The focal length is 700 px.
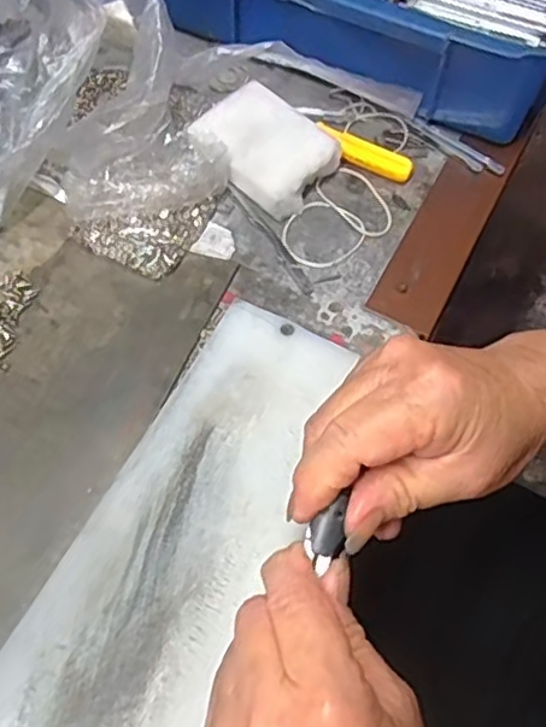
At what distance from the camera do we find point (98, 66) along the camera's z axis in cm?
48.1

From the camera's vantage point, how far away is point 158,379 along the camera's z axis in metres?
0.366

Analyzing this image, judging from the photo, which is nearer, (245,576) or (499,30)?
(245,576)

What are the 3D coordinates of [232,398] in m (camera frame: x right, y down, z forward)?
(-0.021, 0.017, 0.355)

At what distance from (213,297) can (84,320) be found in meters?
0.072

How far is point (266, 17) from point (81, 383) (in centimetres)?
26.8

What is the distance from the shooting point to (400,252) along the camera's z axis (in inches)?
16.02

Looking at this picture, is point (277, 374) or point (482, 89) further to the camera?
point (482, 89)

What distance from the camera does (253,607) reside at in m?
0.251

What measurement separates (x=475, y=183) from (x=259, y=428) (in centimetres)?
21.8

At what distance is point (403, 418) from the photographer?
243mm

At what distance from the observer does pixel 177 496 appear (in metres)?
0.329

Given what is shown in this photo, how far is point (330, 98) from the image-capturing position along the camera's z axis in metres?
0.471

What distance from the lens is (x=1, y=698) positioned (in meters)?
0.283

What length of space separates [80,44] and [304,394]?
24.7cm

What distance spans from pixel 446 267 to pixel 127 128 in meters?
0.209

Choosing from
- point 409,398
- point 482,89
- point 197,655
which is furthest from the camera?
point 482,89

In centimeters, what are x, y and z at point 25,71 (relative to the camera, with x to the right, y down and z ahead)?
(-15.1, -17.8, 41.2)

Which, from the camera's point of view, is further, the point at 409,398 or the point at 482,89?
the point at 482,89

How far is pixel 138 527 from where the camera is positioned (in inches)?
12.59

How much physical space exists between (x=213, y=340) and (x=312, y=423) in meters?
0.118

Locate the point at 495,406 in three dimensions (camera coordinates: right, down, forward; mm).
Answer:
(80, 15, 254)

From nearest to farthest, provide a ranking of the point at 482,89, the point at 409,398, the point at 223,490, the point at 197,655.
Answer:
the point at 409,398 < the point at 197,655 < the point at 223,490 < the point at 482,89
